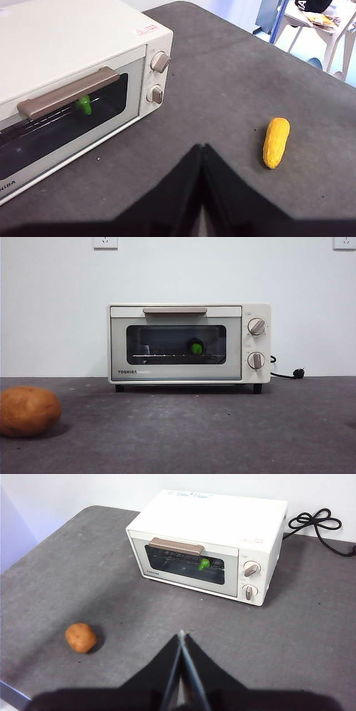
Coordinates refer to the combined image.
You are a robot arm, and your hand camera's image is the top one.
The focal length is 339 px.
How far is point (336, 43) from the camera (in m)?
2.059
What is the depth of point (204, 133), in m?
0.704
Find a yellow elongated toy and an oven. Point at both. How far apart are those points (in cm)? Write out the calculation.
Yellow elongated toy: pixel (276, 142), depth ≈ 66.5 cm
Oven: pixel (54, 87), depth ≈ 43.6 cm
Gap across the image ≈ 35.2 cm
Depth gap = 66.5 - 43.6 = 22.9 cm
Total distance = √(gap across the image² + depth gap²) = √(35.2² + 22.9²) = 42.0 cm
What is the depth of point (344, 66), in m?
2.406
